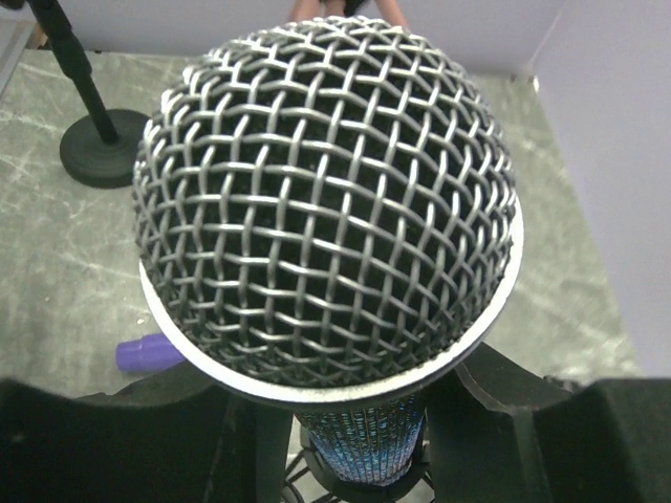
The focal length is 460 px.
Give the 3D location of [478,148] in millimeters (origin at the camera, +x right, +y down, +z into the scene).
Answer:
(21, -15, 64)

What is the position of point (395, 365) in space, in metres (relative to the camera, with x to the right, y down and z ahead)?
(0.009, 0.016, 0.066)

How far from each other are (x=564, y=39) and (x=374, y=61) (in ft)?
2.240

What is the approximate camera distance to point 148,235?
6.6cm

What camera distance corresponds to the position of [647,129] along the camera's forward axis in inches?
17.61

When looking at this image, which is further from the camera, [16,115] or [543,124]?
[543,124]

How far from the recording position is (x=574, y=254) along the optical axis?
513 mm

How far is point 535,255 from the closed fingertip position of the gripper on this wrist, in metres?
0.423

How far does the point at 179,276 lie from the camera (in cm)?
6.3

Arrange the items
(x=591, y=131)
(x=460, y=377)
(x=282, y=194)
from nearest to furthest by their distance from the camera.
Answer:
(x=282, y=194) → (x=460, y=377) → (x=591, y=131)

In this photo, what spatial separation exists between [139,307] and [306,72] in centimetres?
43.7

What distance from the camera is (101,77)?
60.7cm

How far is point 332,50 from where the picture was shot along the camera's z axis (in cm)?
6.1

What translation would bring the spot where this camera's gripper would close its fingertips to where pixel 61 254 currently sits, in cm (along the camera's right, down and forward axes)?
(-27.9, -1.5, 32.6)

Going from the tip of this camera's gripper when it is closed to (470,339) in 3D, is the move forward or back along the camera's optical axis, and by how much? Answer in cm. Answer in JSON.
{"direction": "back", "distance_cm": 8.0}

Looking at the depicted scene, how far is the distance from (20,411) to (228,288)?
26 millimetres

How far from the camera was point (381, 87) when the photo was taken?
0.060m

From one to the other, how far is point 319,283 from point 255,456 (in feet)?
0.160

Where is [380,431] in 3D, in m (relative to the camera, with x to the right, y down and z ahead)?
(0.010, 0.039, 0.098)

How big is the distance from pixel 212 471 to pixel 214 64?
0.189 feet

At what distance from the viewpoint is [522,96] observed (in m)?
0.647

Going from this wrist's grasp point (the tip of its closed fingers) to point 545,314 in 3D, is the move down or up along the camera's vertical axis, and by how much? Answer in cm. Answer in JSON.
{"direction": "down", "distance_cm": 5.0}

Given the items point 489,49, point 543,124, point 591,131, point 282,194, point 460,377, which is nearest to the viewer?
point 282,194

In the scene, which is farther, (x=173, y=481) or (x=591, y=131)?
(x=591, y=131)

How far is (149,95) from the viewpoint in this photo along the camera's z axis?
0.595 meters
